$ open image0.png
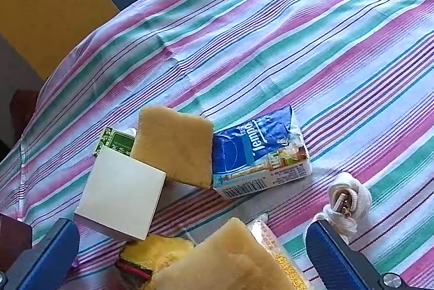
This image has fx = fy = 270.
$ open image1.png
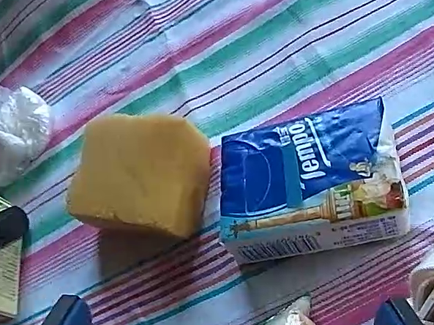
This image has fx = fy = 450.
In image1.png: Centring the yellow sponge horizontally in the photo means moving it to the right.
